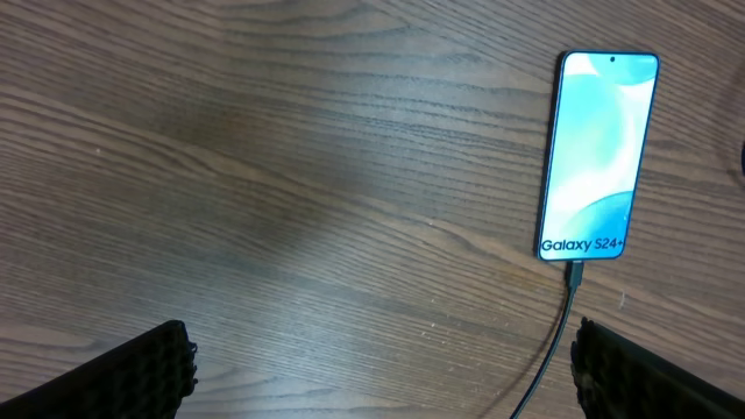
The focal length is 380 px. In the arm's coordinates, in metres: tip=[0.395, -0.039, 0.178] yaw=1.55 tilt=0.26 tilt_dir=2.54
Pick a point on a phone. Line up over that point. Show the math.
Phone: pixel (607, 80)
Where the gripper would land: (334, 196)
Gap right in the picture: about 0.195 m
Gap up in the picture: about 0.084 m
Picture right, in the arm's axes = (cos(yaw), sin(yaw)) = (cos(1.55), sin(1.55)) = (0.021, 1.000)
Picture up, in the arm's axes = (-sin(yaw), cos(yaw)) = (-1.000, 0.021)
Move = gap right * picture right + gap up * picture up = 0.195 * (0.021, 1.000) + 0.084 * (-1.000, 0.021) = (-0.080, 0.197) m
Target = tip + move = (0.395, -0.039) + (-0.080, 0.197) = (0.315, 0.158) m
Length of the move = sqrt((-0.080)^2 + 0.197^2) = 0.213 m
Already lined up (within 0.02 m)? 0.213 >= 0.02, so no
